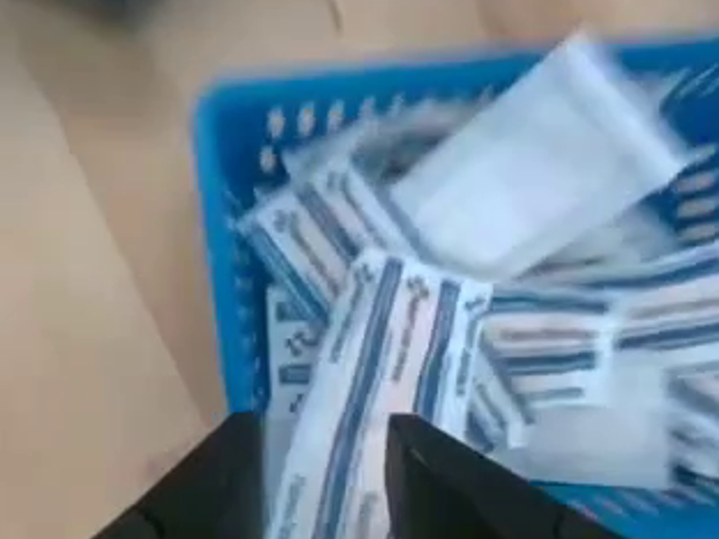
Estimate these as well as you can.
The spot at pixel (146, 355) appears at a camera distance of 7.8 in.
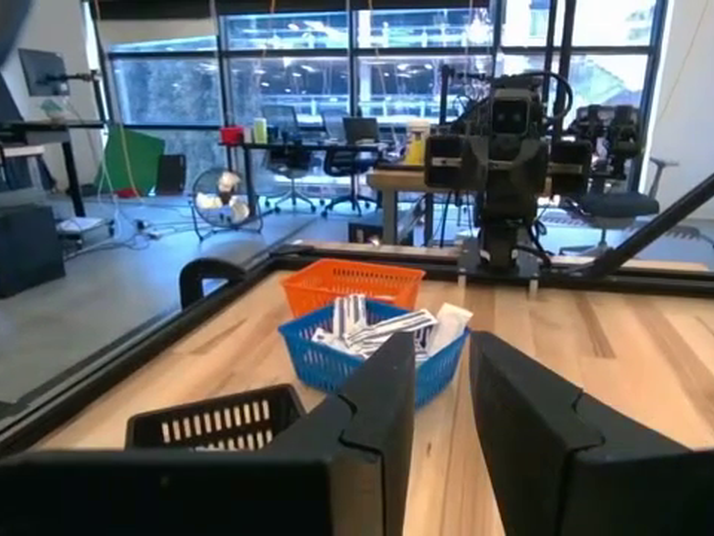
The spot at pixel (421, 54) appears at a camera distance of 157.9 in.
